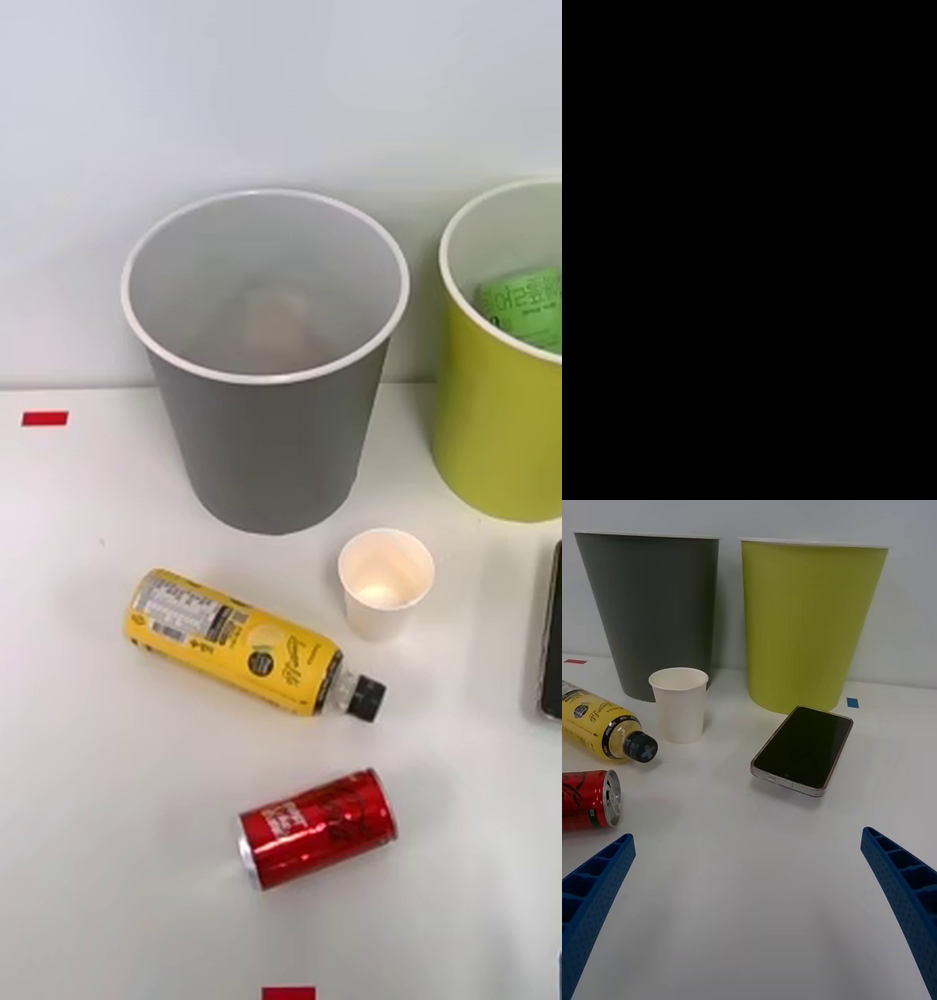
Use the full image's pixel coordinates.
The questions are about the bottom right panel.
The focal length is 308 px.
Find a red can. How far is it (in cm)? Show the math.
Position in the image: (585, 798)
Opposite edges: (591, 771), (591, 827)
Apparent size = 827 - 771 = 56 px
True size ≈ 5.0 cm
Distance from the camera = focal length × true size / apparent size = 308 × 5.0 / 56 = 27.5 cm
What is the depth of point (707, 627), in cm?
49.0
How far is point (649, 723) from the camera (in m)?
0.449
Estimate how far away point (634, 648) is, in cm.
45.2
